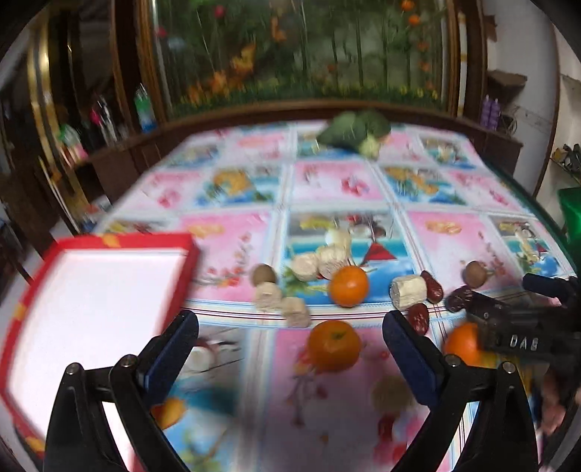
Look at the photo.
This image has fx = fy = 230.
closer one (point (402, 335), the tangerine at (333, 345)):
Point (402, 335)
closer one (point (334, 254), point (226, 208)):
Point (334, 254)
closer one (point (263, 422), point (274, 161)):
Point (263, 422)
